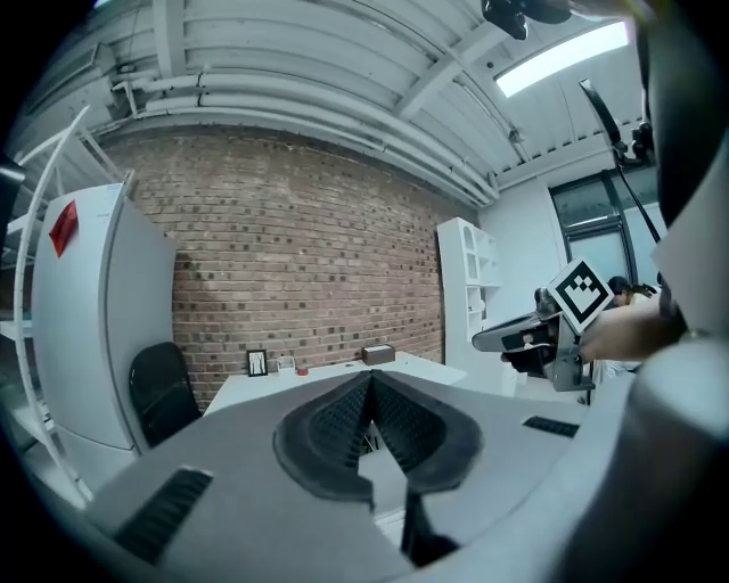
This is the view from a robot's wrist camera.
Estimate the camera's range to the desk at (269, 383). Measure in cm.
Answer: 75.1 cm
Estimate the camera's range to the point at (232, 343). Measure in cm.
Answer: 80.3 cm
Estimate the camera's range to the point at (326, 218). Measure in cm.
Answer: 114.5 cm
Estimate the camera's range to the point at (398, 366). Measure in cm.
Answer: 101.1 cm
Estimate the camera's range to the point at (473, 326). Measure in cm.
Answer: 150.3 cm
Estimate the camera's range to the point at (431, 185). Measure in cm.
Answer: 180.2 cm
